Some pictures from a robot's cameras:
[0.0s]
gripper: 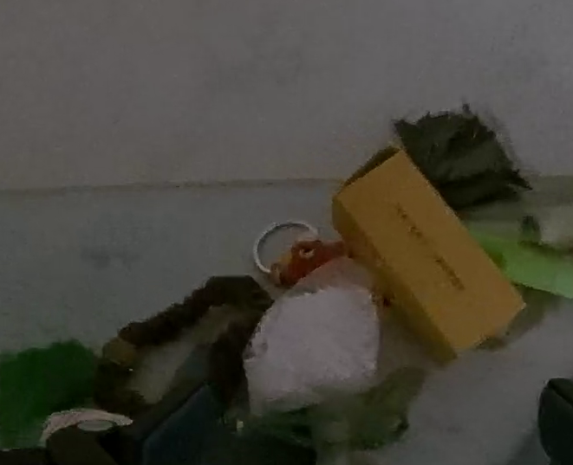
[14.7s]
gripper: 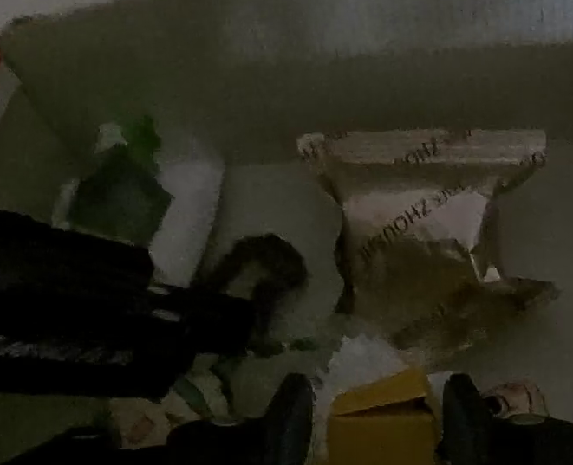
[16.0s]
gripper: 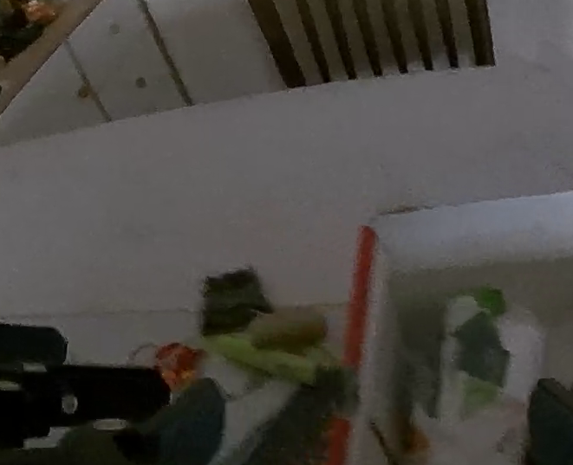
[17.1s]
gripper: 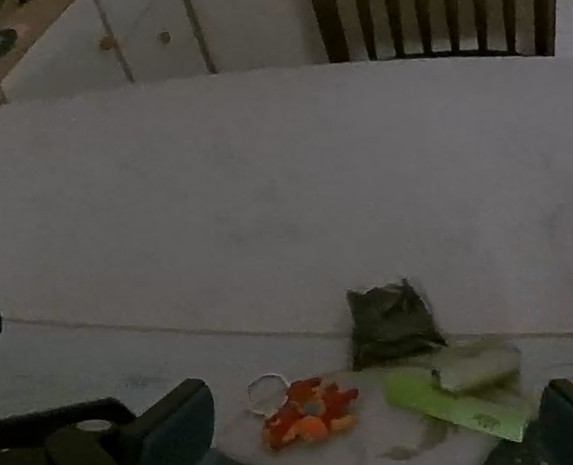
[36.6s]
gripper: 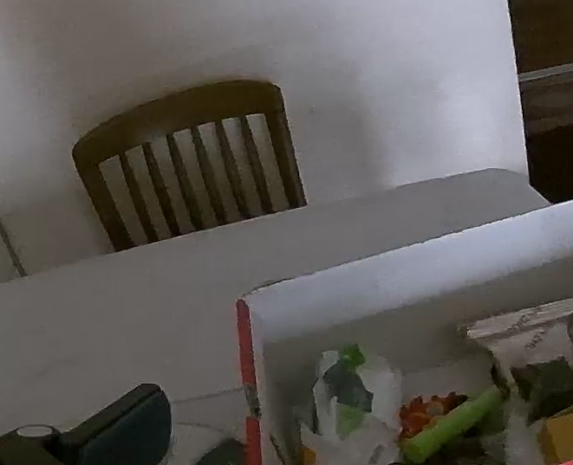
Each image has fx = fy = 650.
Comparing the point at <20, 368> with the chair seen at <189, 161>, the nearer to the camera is the point at <20, 368>.
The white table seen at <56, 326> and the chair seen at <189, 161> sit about 77 centimeters from each other.
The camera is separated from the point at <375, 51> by 138 centimeters.
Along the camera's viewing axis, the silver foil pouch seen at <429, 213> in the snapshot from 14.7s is 22 centimeters out.
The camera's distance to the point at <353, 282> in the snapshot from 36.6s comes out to 46 centimeters.
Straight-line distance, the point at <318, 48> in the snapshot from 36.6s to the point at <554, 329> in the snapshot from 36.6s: 105 centimeters.
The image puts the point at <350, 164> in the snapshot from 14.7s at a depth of 25 centimeters.
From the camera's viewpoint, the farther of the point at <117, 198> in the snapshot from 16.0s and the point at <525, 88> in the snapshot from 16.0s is the point at <117, 198> in the snapshot from 16.0s.
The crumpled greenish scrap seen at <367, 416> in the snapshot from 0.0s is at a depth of 22 centimeters.
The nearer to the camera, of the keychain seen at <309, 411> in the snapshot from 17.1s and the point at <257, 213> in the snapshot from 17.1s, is the keychain seen at <309, 411> in the snapshot from 17.1s.
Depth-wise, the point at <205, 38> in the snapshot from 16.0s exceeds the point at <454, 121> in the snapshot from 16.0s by 85 centimeters.
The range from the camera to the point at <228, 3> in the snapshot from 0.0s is 41 centimeters.
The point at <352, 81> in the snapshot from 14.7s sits 25 centimeters from the camera.
